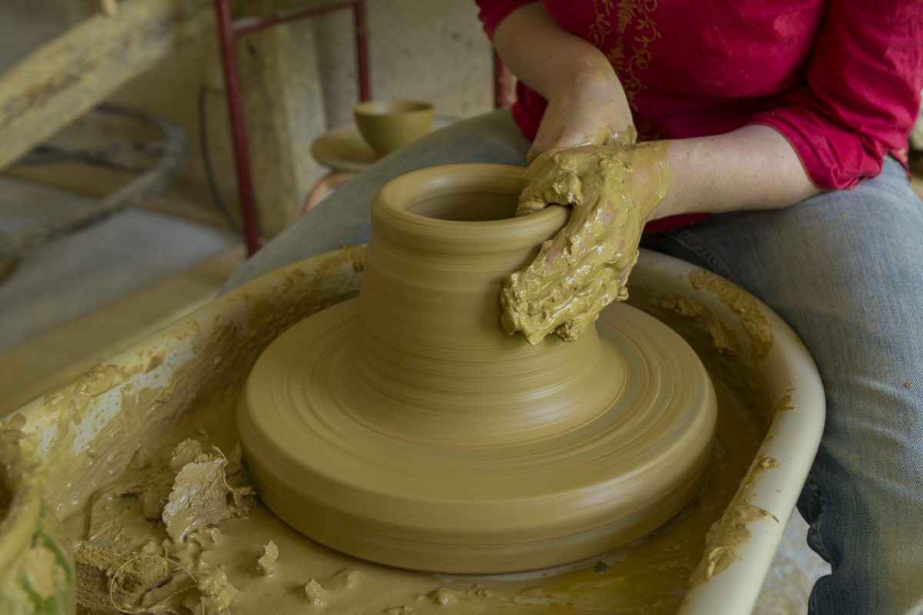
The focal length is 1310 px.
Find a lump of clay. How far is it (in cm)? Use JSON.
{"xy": [202, 493], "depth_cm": 87.9}
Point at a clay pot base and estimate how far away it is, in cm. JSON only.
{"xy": [474, 476], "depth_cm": 85.0}
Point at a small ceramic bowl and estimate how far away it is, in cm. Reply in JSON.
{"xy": [392, 123], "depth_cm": 178.4}
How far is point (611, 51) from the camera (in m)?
1.10
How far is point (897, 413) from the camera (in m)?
0.93
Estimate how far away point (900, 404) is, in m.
0.93
